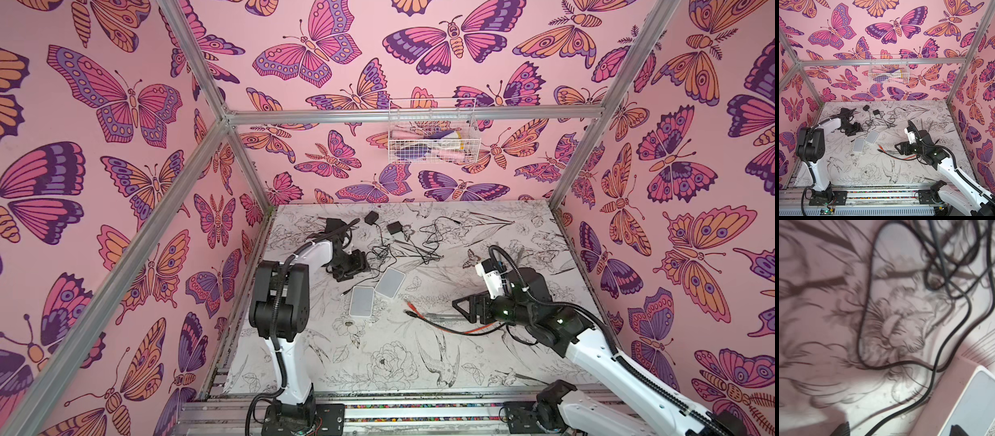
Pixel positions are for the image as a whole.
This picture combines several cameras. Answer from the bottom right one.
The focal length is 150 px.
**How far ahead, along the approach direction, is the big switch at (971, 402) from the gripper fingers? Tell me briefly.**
Still 2.4 cm.

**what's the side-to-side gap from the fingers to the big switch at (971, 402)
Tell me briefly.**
5.7 cm right or so.

